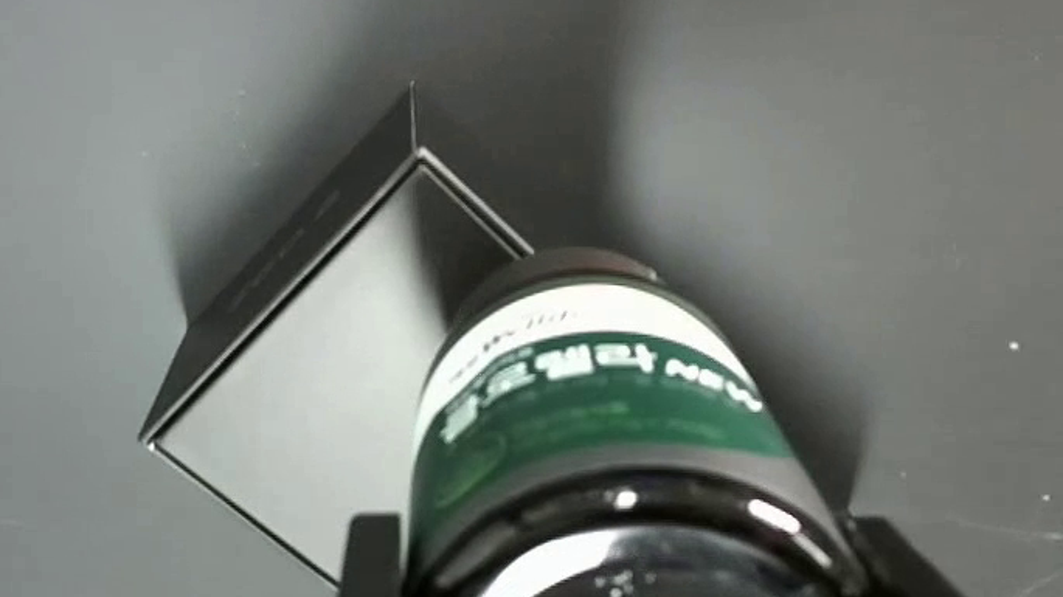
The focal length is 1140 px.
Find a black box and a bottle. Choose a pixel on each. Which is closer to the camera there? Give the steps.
Black box: at (281, 411), depth ≈ 28.6 cm
Bottle: at (633, 566), depth ≈ 13.6 cm
Comparison: 13.6 < 28.6
Answer: bottle
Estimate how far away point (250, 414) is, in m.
0.286
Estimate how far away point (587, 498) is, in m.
0.137
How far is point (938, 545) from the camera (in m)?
0.396
